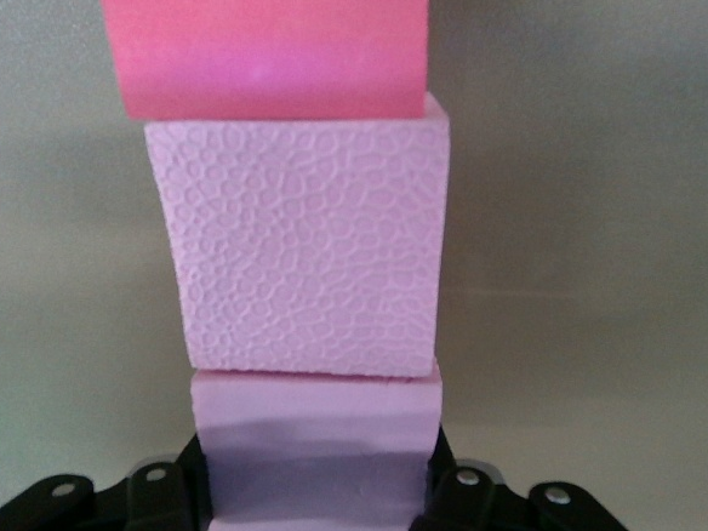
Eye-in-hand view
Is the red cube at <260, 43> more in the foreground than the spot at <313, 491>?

yes

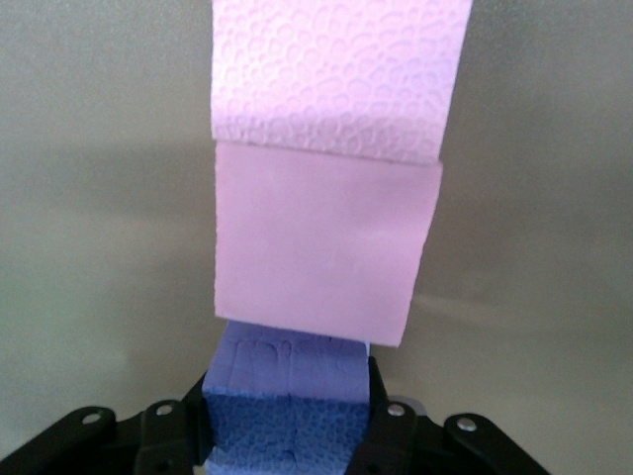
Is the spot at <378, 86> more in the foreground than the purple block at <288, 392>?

yes

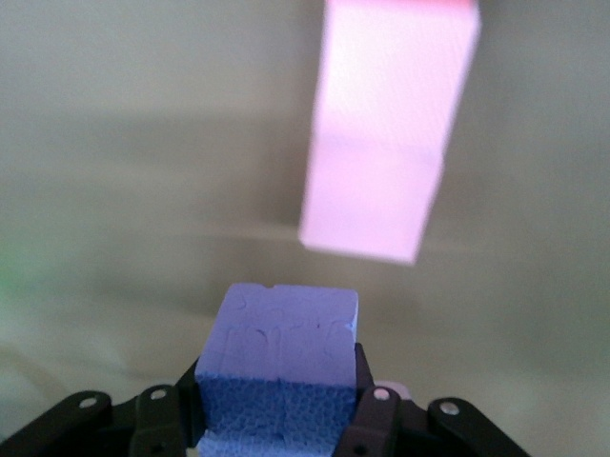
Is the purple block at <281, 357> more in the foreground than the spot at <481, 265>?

yes

